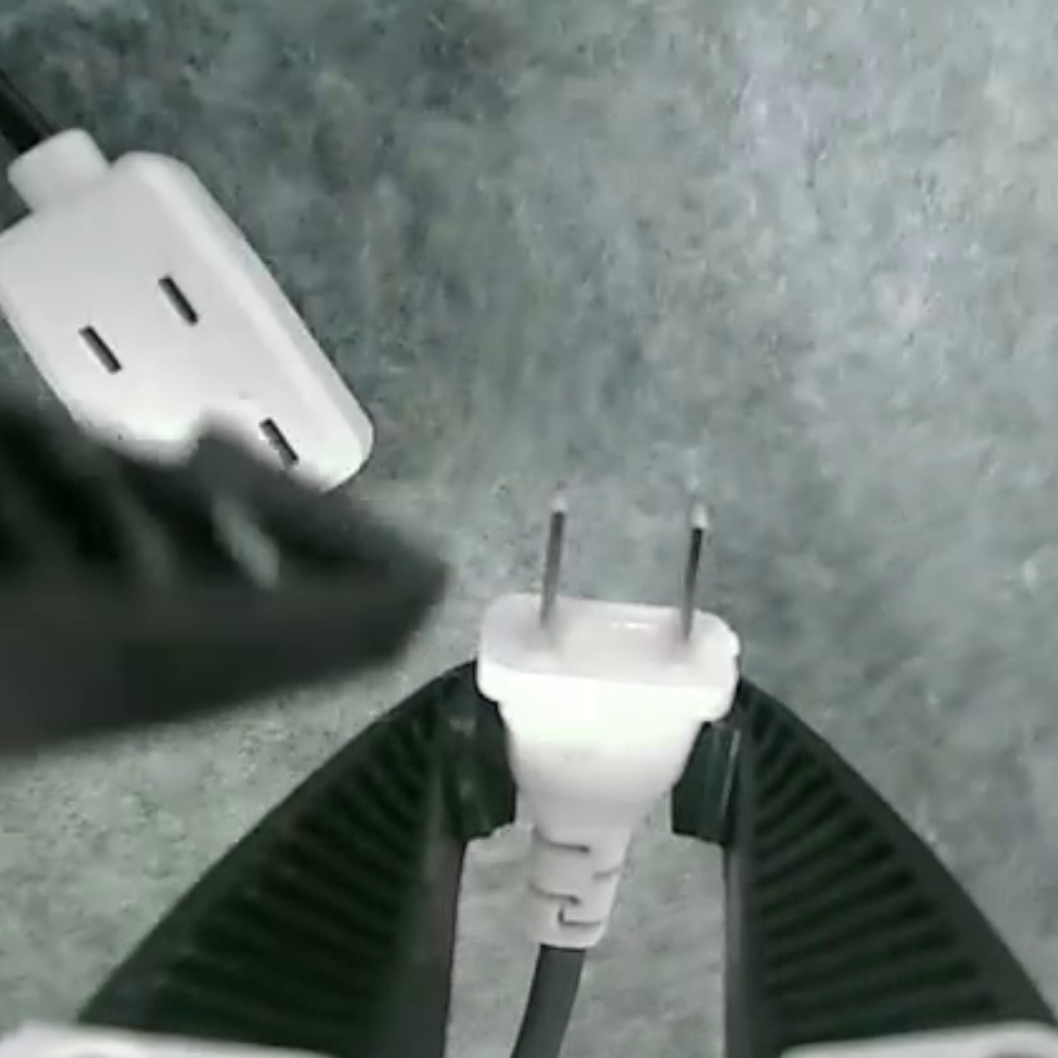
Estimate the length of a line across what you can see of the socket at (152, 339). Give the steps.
True size: about 3.2 cm
Edges: (63, 403), (262, 262)
Size in pixels = sqrt((262 - 63)^2 + (403 - 262)^2) = 244 px
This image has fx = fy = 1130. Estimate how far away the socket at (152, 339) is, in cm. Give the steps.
Distance from the camera = focal length * true size / size in pixels = 1130 * 3.2 / 244 = 14.8 cm
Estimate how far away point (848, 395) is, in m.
0.19
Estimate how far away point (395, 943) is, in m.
0.09
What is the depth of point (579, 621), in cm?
11.4
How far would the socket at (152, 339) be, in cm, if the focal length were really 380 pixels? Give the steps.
Distance from the camera = focal length * true size / size in pixels = 380 * 3.2 / 244 = 5.0 cm
